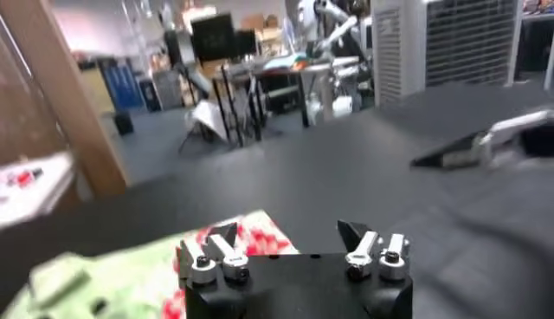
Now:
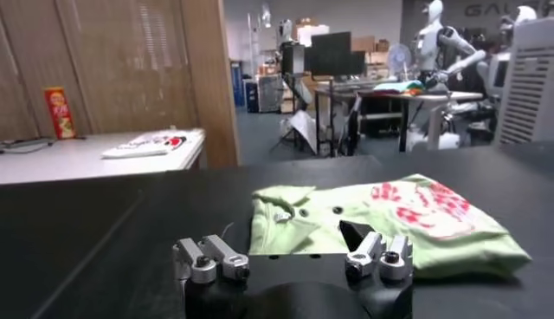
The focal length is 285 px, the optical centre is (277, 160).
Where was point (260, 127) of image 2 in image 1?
[164, 126]
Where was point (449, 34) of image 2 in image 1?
[323, 4]
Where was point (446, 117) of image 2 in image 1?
[335, 84]
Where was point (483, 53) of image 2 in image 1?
[354, 19]
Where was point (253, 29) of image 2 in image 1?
[132, 19]
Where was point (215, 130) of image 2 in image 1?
[88, 148]
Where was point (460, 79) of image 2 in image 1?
[342, 44]
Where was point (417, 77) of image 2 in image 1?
[305, 49]
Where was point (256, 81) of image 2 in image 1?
[150, 77]
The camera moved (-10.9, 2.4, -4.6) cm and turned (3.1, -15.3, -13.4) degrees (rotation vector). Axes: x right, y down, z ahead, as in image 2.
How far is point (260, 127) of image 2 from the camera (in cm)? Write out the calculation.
In image 1: (164, 126)
Lens distortion: small
With the camera's turn undone = (164, 126) rotated by (-3.1, 15.3, 13.4) degrees = (253, 128)
Shift in x = 253 − 260 = -7 px, too small to triangulate
Estimated depth ≈ 500.8 cm
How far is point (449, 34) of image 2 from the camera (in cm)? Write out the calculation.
In image 1: (323, 4)
Lens distortion: small
With the camera's turn undone = (323, 4) rotated by (-3.1, 15.3, 13.4) degrees = (441, 34)
Shift in x = 441 − 449 = -8 px, too small to triangulate
Estimated depth ≈ 251.3 cm
